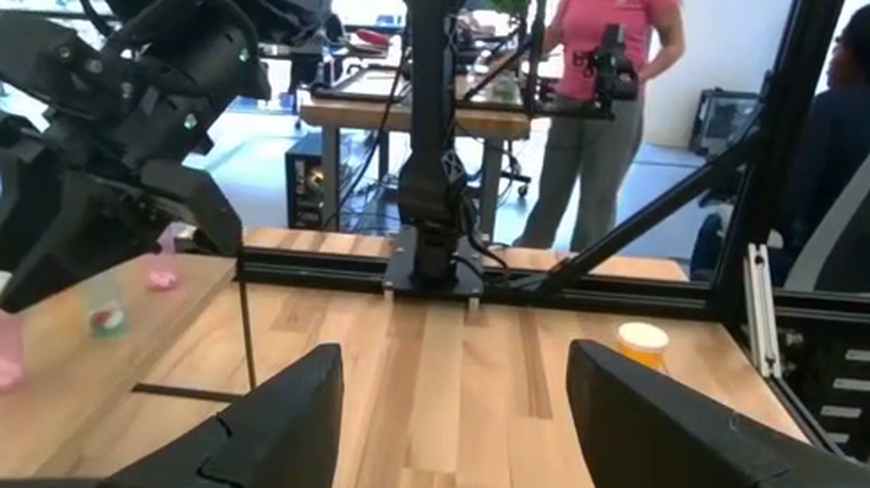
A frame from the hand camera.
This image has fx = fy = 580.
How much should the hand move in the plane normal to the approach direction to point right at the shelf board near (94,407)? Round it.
It's 0.17 m to the left and 0.12 m down.

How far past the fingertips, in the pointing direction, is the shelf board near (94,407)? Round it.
Close to 0.16 m.

